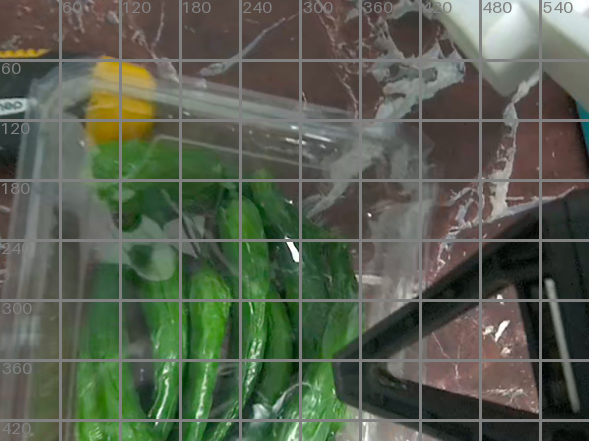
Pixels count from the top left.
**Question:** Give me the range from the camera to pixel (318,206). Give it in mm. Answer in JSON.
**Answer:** {"answer_mm": 222}

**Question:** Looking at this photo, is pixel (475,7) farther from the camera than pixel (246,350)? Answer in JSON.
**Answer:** {"answer": false}

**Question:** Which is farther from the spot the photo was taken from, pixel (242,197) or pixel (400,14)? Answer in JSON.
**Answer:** {"answer": "pixel (400,14)"}

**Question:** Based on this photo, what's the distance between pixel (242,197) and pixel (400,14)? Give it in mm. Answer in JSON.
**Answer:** {"answer_mm": 124}

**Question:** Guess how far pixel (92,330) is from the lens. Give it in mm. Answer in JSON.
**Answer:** {"answer_mm": 170}

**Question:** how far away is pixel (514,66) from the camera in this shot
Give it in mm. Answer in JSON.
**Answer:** {"answer_mm": 135}

